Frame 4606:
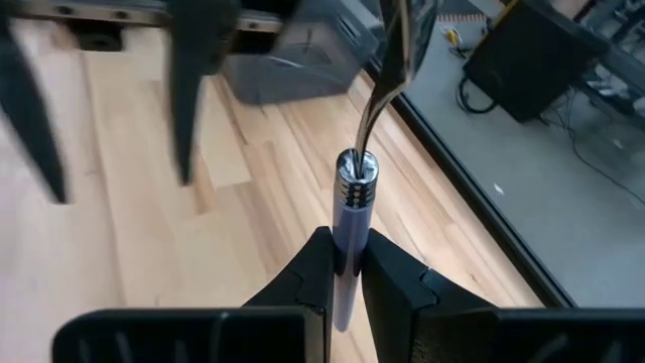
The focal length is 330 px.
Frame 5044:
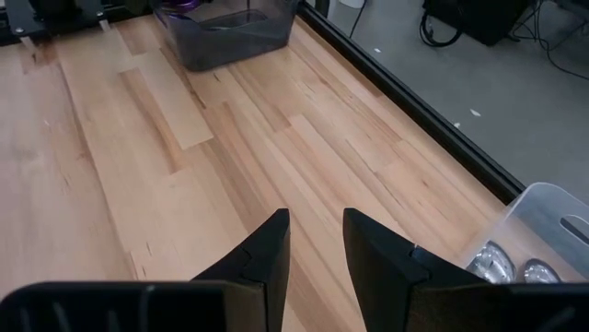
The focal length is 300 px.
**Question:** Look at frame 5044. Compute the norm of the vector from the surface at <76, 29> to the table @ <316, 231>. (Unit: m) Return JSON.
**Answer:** {"answer_m": 0.48}

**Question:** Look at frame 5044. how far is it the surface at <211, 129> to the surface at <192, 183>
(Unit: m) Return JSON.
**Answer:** {"answer_m": 0.08}

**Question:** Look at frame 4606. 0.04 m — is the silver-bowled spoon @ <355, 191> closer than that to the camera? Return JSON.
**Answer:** {"answer": false}

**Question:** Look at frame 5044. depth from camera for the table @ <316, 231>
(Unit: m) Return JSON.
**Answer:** {"answer_m": 0.31}

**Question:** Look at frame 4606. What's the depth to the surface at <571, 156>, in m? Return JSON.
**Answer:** {"answer_m": 2.11}

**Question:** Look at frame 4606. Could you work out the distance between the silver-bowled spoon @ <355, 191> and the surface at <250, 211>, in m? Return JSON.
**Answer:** {"answer_m": 0.27}

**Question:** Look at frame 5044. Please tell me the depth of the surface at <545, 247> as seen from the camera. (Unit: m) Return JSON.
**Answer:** {"answer_m": 0.32}

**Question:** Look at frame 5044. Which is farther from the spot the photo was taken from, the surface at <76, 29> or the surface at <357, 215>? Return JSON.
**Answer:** {"answer": "surface at <76, 29>"}

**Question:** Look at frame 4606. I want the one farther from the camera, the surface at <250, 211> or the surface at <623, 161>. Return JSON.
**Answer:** {"answer": "surface at <623, 161>"}

